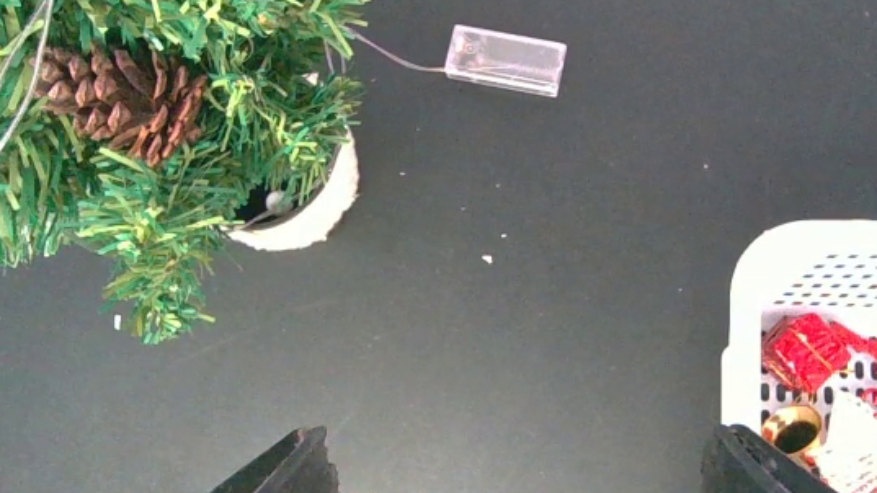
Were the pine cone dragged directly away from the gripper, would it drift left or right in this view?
left
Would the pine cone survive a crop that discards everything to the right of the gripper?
yes
